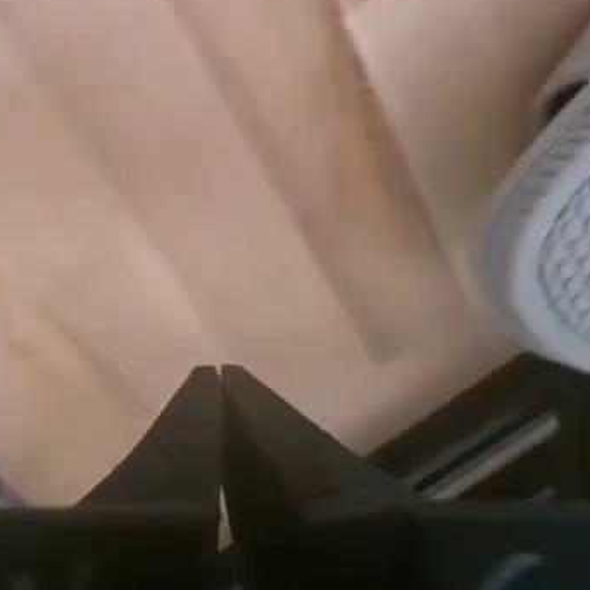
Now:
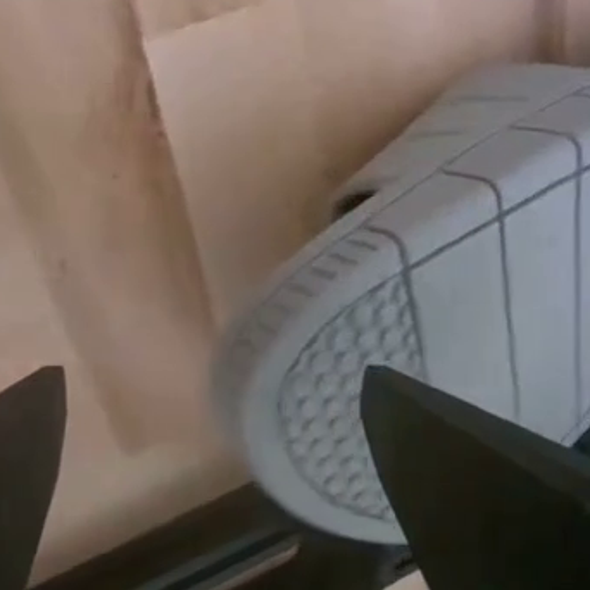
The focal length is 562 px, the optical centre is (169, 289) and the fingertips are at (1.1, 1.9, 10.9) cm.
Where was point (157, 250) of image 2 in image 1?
[382, 188]
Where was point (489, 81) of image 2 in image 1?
out of view
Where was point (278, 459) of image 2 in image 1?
[547, 317]
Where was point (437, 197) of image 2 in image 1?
out of view
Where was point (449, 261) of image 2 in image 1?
out of view
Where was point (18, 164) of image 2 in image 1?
[263, 144]
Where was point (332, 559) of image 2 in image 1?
out of view
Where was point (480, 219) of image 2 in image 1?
out of view
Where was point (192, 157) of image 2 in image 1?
[400, 99]
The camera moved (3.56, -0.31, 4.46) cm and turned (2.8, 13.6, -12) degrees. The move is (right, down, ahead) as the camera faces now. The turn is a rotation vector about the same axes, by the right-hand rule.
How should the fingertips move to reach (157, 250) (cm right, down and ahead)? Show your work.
Match in image 1: (382, 188)
Lens distortion: small
Corrected for the turn = (382, 188) rotated by (-2.8, -13.6, 12) degrees = (252, 251)
Disparity in x = 252 − 157 = 95 px
Pixels from centre = 252 − 169 = 83 px
Depth = (focal length × move right − pixels from centre × move ahead) / disparity = (562 × 3.56 − 83 × 4.46) / 95 = (2000.72 − 370.18) / 95 = 1630.54 / 95 = 17.2 cm
Right of the camera = (x − centre x) × depth / focal length = (157 − 169) × 17.2 / 562 = -0.4 cm
Down from the camera = (y − centre y) × depth / focal length = (250 − 289) × 17.2 / 562 = -1.2 cm
From the fingertips = (right, down, depth) − fingertips = (-0.4, -1.2, 17.2) − (1.1, 1.9, 10.9) = (-1.5, -3.1, 6.3) cm
Between the fingers? no
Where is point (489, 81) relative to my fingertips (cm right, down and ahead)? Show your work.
Match in image 1: out of view, so can't triangulate
Depth ≈ 16.8 cm
Right of the camera ≈ 9.7 cm
Down from the camera ≈ -6.3 cm
From the fingertips = (right, down, depth) − fingertips = (9.7, -6.3, 16.8) − (1.1, 1.9, 10.9) = (8.6, -8.2, 5.9) cm
Between the fingers? no
